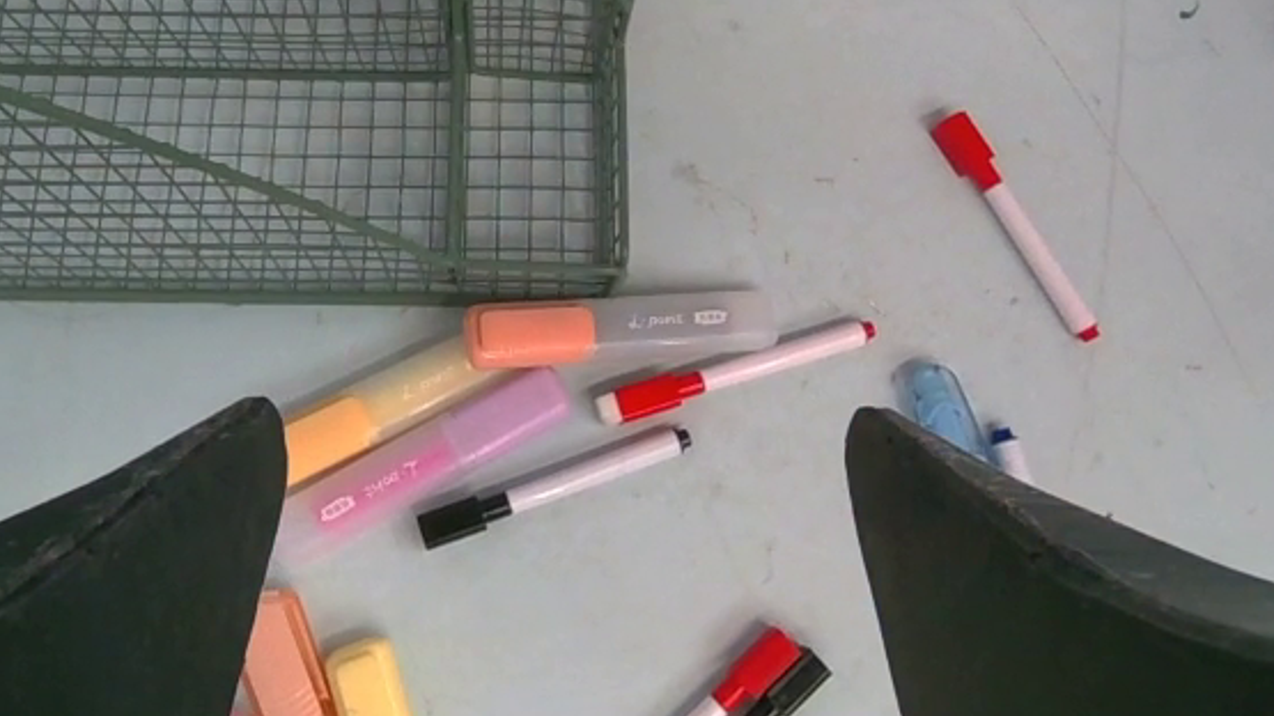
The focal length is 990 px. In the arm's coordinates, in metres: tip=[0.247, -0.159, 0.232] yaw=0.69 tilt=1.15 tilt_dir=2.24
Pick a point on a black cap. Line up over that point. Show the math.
Black cap: at (460, 519)
Where the gripper would land: (538, 519)
Offset right in the image ≈ -0.028 m
Offset up in the image ≈ -0.001 m
Image right, in the arm's axes = (cos(yaw), sin(yaw)) = (cos(0.69), sin(0.69)) = (0.771, 0.637)
Image up, in the arm's axes = (-sin(yaw), cos(yaw)) = (-0.637, 0.771)
Move = offset right × image right + offset up × image up = -0.028 × (0.771, 0.637) + (-0.001) × (-0.637, 0.771) = (-0.021, -0.019) m
Target = tip + move = (0.247, -0.159) + (-0.021, -0.019) = (0.226, -0.178) m
Length of the move = √((-0.021)² + (-0.019)²) = 0.028 m
Already lined up (within 0.02 m)? 0.028 ≥ 0.02, so no
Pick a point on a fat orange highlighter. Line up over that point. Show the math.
Fat orange highlighter: at (682, 324)
Where the gripper would land: (538, 519)
Offset right in the image ≈ 0.053 m
Offset up in the image ≈ 0.070 m
Image right, in the arm's axes = (cos(yaw), sin(yaw)) = (cos(0.69), sin(0.69)) = (0.771, 0.637)
Image up, in the arm's axes = (-sin(yaw), cos(yaw)) = (-0.637, 0.771)
Move = offset right × image right + offset up × image up = 0.053 × (0.771, 0.637) + 0.070 × (-0.637, 0.771) = (-0.004, 0.088) m
Target = tip + move = (0.247, -0.159) + (-0.004, 0.088) = (0.243, -0.071) m
Length of the move = √((-0.004)² + 0.088²) = 0.088 m
Already lined up (within 0.02 m)? 0.088 ≥ 0.02, so no
